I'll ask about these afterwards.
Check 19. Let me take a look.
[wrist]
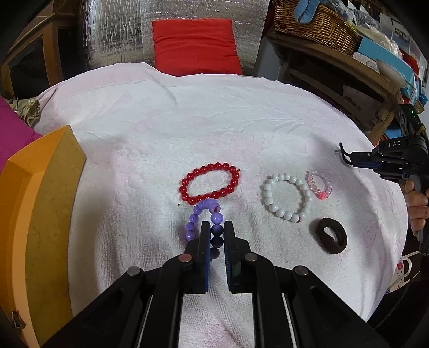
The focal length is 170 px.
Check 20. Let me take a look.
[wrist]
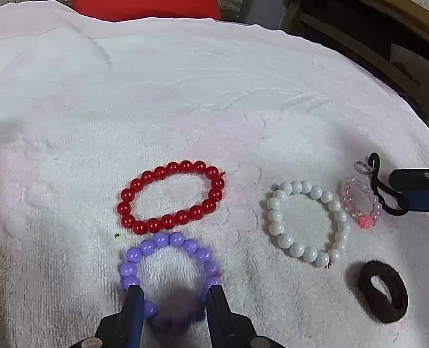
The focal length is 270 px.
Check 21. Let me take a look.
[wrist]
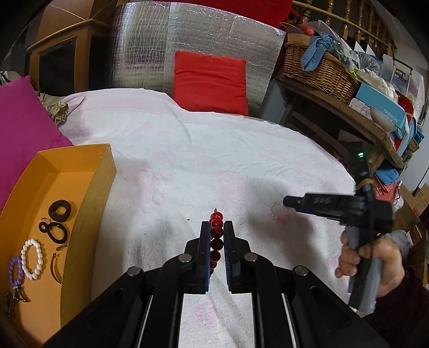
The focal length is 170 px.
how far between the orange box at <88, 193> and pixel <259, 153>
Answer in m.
0.399 m
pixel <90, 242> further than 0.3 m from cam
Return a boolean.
False
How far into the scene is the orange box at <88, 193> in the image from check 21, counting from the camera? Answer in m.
0.165 m
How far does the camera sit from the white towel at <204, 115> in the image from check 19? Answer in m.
0.281 m
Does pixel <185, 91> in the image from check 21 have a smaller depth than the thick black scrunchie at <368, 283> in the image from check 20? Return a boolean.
False
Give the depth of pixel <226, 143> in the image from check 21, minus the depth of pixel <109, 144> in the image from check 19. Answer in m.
0.222 m
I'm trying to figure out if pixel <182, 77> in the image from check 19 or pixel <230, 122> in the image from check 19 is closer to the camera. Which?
Pixel <230, 122> in the image from check 19
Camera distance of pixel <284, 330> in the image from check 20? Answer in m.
0.126 m
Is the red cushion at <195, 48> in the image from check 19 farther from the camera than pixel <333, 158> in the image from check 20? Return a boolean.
True
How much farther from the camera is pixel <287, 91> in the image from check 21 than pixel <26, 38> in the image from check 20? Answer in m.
0.689 m
